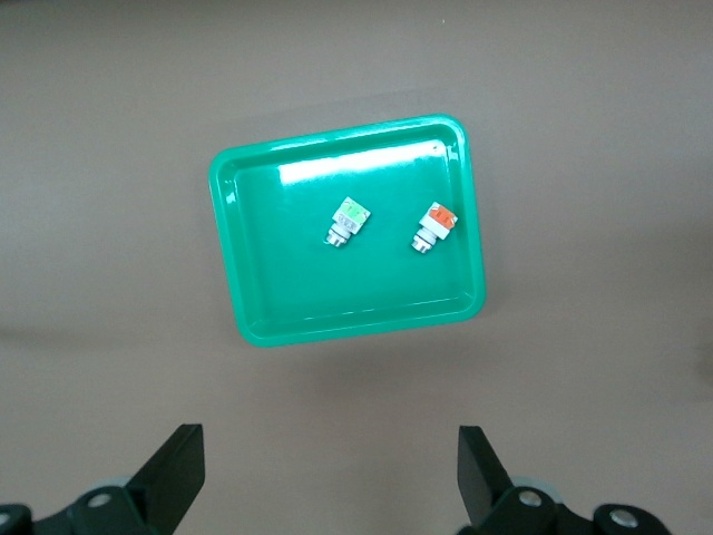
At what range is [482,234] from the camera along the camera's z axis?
1.899 ft

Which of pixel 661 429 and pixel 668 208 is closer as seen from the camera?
pixel 668 208

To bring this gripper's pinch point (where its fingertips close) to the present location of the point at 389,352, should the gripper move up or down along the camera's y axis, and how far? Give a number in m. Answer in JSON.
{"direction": "down", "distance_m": 0.051}

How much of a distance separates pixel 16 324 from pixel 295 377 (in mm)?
423

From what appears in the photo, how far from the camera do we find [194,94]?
56.9 cm

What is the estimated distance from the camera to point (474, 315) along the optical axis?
57.0cm

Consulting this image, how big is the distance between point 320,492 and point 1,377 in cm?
51.3

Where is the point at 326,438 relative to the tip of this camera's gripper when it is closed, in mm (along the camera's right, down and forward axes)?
(-38, 184, 473)

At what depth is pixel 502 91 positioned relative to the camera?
549mm

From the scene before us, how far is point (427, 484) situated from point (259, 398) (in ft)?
0.922

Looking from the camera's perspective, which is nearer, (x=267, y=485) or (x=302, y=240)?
(x=302, y=240)

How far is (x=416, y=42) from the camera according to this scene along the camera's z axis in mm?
545

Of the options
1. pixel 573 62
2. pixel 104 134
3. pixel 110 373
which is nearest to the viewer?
pixel 573 62

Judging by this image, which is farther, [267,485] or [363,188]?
[267,485]

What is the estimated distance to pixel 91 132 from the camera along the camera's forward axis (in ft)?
1.915

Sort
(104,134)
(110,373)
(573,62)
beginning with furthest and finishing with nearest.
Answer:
(110,373)
(104,134)
(573,62)

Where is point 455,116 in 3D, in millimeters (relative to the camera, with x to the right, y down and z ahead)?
(123, -202, 557)

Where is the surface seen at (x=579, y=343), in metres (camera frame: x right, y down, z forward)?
(0.305, 0.099, 0.595)

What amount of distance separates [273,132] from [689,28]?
532 millimetres

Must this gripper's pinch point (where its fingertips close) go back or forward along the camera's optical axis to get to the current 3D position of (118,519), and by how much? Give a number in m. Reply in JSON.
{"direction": "back", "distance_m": 0.068}

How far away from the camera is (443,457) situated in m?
0.632

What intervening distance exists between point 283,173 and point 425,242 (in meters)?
0.210

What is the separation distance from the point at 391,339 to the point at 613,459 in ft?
1.209

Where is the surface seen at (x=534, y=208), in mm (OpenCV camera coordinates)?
(231, -84, 570)

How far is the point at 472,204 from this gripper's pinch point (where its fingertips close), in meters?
0.435

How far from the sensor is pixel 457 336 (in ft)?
1.977

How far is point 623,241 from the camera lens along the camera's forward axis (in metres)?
0.570
